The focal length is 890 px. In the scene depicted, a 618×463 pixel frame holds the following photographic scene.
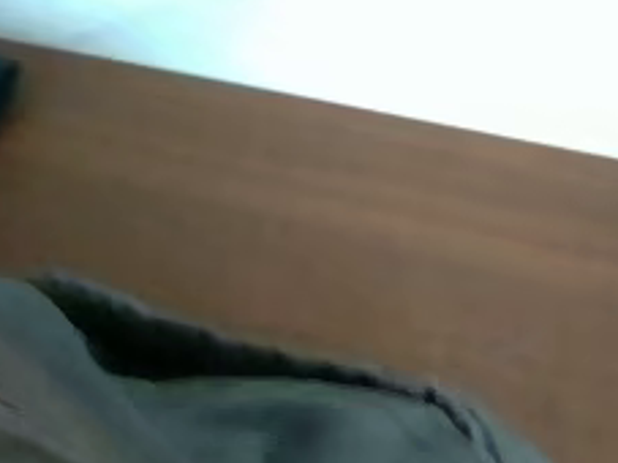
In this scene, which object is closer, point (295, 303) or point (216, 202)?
point (295, 303)

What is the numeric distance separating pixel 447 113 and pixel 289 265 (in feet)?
0.713

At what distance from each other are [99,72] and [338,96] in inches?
10.25

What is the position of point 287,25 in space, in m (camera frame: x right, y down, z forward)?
(-0.021, -0.192, 0.819)

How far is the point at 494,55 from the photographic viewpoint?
2.511 feet

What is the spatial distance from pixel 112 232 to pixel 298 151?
0.621 ft

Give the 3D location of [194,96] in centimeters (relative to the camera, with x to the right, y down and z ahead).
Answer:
(-11.7, -13.7, 89.3)

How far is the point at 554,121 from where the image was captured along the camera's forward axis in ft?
2.634

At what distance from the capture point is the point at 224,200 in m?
0.809

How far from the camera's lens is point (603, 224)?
0.767 m

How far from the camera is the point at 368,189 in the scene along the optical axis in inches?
31.79

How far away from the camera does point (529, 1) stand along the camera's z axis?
71.1 cm

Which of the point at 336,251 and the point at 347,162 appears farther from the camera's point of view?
the point at 347,162

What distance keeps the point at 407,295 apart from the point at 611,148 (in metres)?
0.240

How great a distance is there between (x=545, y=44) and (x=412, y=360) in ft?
0.936

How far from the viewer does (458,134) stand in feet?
2.754

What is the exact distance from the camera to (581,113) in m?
0.783

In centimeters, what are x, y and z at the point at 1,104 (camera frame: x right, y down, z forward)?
(-31.6, -13.0, 89.1)

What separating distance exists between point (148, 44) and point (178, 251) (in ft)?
0.820

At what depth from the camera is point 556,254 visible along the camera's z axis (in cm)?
75.2
